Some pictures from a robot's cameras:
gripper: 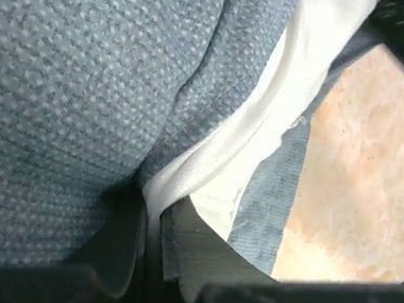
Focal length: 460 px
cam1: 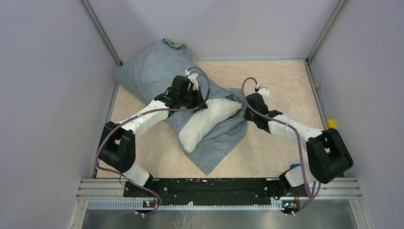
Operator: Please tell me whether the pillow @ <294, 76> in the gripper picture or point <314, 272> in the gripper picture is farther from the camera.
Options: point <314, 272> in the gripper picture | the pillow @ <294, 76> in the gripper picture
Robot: point <314, 272> in the gripper picture
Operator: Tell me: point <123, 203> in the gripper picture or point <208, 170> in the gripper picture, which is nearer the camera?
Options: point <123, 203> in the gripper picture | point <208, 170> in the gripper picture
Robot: point <123, 203> in the gripper picture
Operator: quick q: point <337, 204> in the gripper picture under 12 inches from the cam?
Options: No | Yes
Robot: No
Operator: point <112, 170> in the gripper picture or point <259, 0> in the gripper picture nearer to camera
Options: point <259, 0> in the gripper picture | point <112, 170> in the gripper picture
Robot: point <112, 170> in the gripper picture
